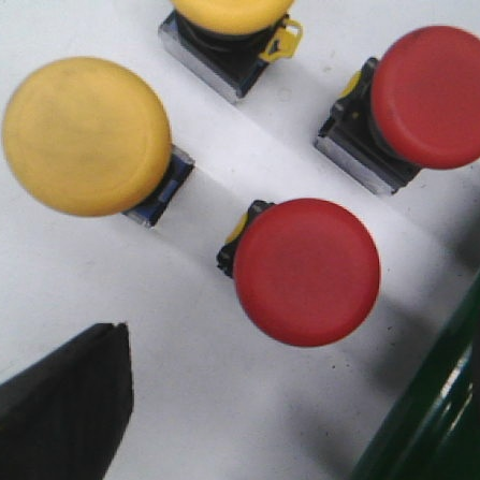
If the gripper were lined up over the red button at x=306, y=262 but meant to reach the yellow button at x=87, y=142, which way should it shift in the image, right or left? -> left
Sweeping your eyes across this photo in one direction, from which side, left or right, should you start so that the yellow button at x=87, y=142 is seen before the red button at x=306, y=262? -> left
Zoomed in at the bottom of this image and scrolling up, which of the red button at x=306, y=262 or the yellow button at x=87, y=142 comes into view first? -> the red button
